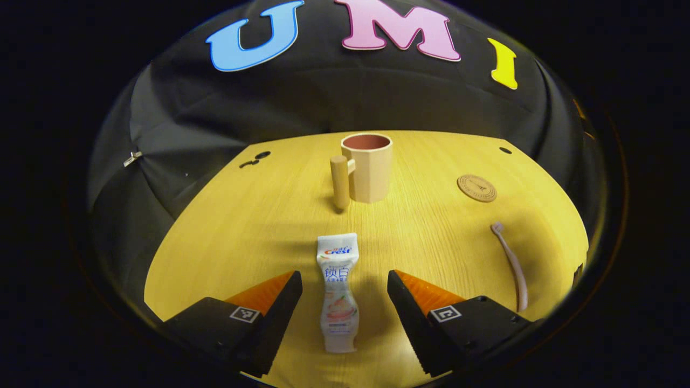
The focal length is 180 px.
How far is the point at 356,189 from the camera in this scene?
0.856 ft

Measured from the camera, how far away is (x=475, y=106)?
389 millimetres

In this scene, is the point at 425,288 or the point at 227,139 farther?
the point at 227,139

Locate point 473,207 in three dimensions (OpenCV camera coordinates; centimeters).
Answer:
(22.6, 2.0, 24.1)

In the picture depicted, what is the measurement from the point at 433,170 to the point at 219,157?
784 mm

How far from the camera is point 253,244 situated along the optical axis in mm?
239

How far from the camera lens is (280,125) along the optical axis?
1.786 feet

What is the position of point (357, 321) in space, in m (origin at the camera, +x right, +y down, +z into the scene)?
(0.011, 0.125, 0.115)

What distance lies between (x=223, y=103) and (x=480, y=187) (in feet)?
2.752

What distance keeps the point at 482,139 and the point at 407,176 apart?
0.471 metres

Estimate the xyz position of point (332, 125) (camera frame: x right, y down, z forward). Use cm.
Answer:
(-3.9, -27.6, 54.3)

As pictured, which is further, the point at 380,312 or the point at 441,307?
the point at 380,312

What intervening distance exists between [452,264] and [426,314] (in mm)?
138

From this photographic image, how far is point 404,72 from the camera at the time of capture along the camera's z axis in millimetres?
352

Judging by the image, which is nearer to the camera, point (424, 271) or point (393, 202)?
point (424, 271)

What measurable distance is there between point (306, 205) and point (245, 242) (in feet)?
0.430

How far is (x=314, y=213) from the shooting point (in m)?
0.278

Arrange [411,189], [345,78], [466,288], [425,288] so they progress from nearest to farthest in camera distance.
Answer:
[425,288] < [466,288] < [411,189] < [345,78]

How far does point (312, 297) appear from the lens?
0.164m

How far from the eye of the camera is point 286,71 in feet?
1.210

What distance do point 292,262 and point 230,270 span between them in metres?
0.107

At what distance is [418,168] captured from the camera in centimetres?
35.0

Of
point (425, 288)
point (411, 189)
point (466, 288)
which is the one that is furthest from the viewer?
point (411, 189)
